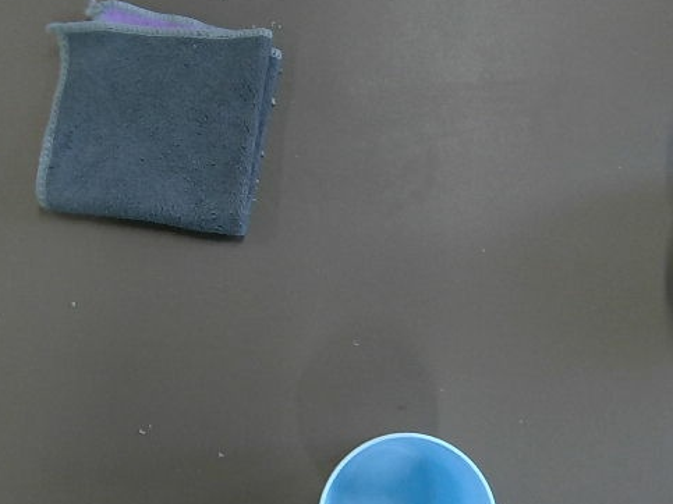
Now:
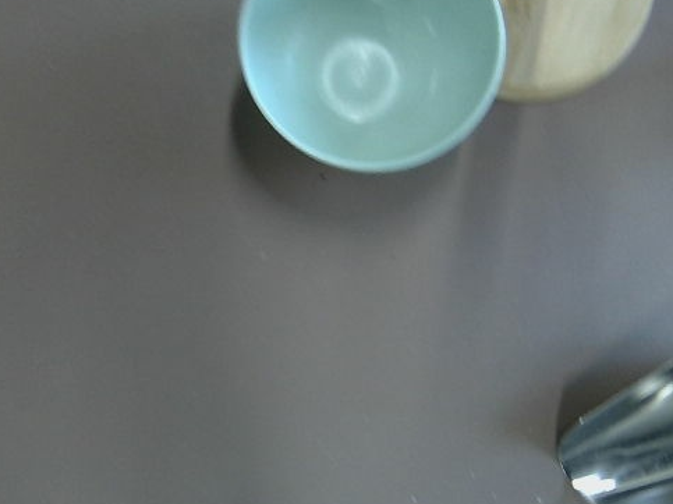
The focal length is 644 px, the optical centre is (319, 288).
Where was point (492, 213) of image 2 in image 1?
out of view
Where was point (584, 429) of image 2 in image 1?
out of view
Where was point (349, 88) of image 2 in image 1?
out of view
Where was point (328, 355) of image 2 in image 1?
out of view
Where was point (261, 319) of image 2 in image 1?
out of view
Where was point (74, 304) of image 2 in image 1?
[531, 494]
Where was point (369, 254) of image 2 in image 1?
out of view
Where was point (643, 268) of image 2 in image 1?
out of view
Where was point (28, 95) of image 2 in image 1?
[466, 281]
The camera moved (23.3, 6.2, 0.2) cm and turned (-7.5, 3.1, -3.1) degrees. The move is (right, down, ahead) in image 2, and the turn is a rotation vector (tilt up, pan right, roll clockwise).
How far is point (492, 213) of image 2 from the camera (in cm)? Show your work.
Match in image 1: out of view, so can't triangulate
Estimated depth ~ 38.3 cm
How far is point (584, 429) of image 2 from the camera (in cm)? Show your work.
Match in image 1: out of view, so can't triangulate
Estimated depth ~ 36.4 cm
